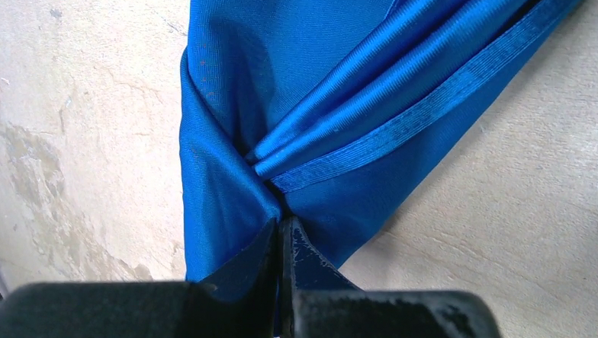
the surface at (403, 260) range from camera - 139 mm.
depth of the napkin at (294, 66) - 128 mm.
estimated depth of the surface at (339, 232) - 136 mm.
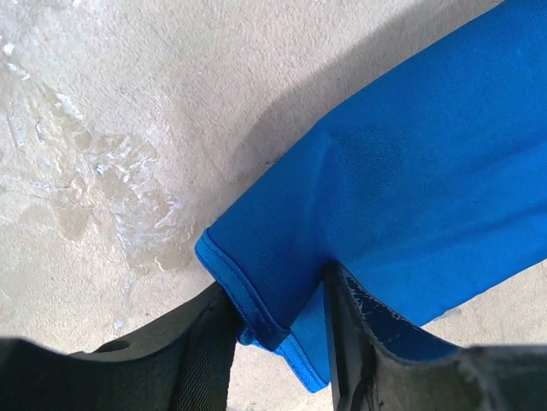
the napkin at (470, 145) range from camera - 122 mm.
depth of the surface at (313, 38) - 108 mm.
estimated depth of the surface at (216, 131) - 121 mm.
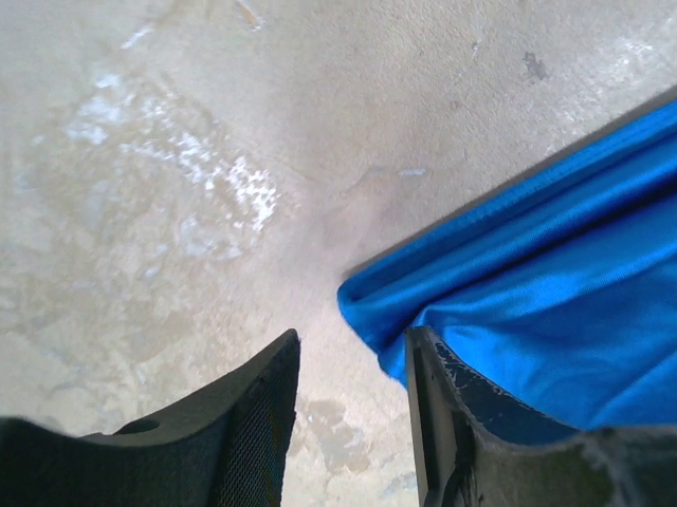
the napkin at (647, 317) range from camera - 175 mm.
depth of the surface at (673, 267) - 163 mm.
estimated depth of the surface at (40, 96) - 161 mm.
